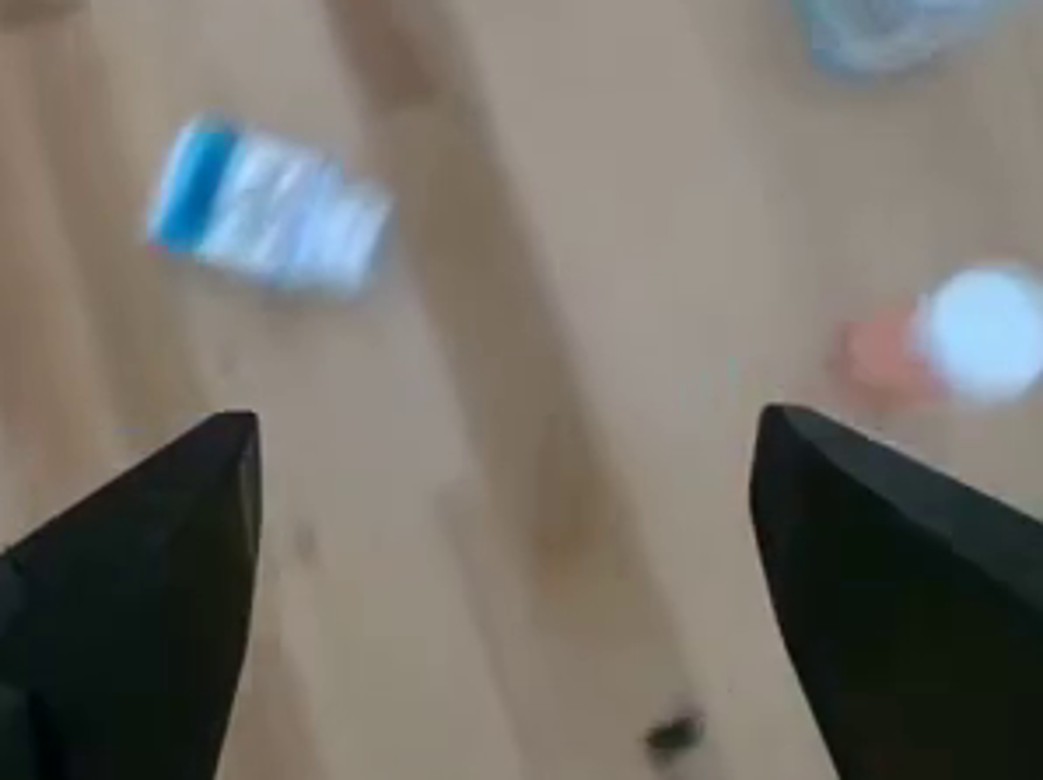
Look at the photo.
Q: I'm curious how wide the small bottle at [264, 211] is. Answer in meters.
A: about 0.052 metres
Q: The small bottle at [264, 211], length end to end (meters)?
A: about 0.085 metres
Q: Estimate how far from the lens the small bottle at [264, 211] is. Answer in meters.
A: about 0.415 metres
